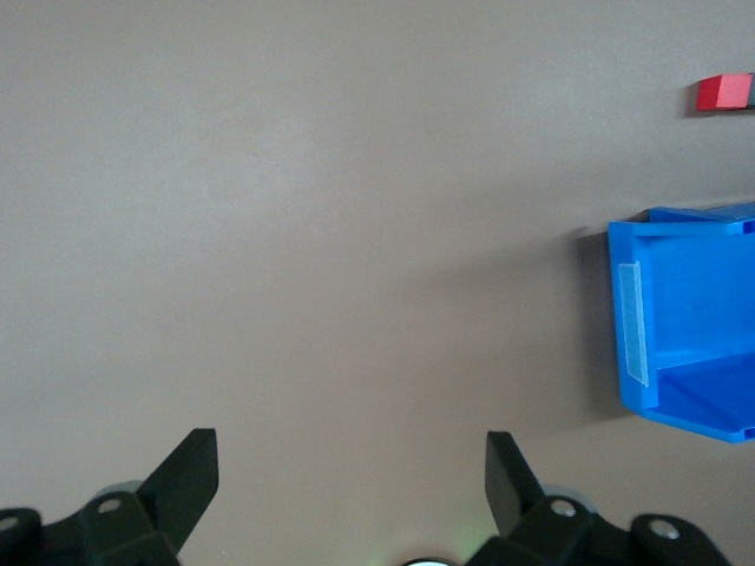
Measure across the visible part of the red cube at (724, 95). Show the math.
True size ≈ 3.8 cm
Edges: (723, 74), (725, 108)
Size in the image = √((725 - 723)² + (108 - 74)²) = 34 px
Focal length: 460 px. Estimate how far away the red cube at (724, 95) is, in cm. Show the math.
Depth = focal length · true size / size in the image = 460 · 3.8 / 34 = 51.4 cm
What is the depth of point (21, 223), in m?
0.561
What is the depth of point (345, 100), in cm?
53.7
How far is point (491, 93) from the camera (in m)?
0.537
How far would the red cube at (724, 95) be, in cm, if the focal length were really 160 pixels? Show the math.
Depth = focal length · true size / size in the image = 160 · 3.8 / 34 = 17.9 cm
